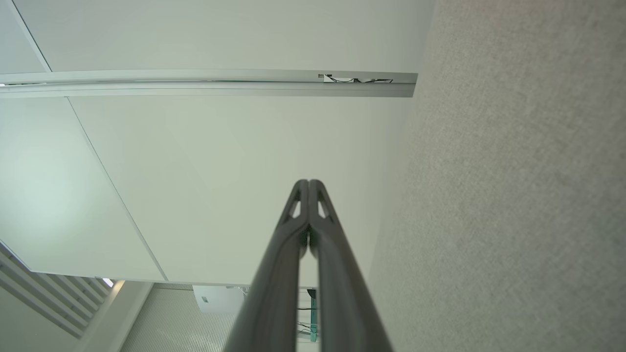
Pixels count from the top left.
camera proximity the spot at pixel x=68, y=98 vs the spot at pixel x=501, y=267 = spot at pixel x=501, y=267
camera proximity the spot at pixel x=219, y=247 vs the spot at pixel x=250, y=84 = spot at pixel x=250, y=84
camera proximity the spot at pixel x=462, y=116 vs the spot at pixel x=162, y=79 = spot at pixel x=462, y=116
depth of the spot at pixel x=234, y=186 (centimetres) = 86.4
